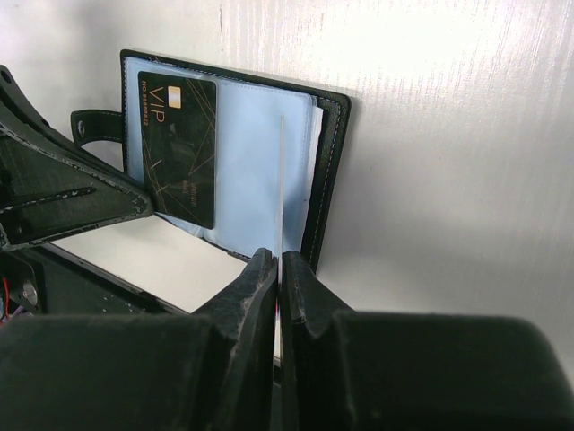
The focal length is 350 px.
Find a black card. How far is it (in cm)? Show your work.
Position in the image: (178, 111)
Opposite edges: (177, 77), (177, 216)
Apparent size = 216 - 77 = 139 px
Physical size: about 8.2 cm
Depth = focal length * physical size / apparent size = 350 * 8.2 / 139 = 20.6 cm
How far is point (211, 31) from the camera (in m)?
0.19
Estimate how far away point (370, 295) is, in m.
0.17
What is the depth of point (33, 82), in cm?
29.4
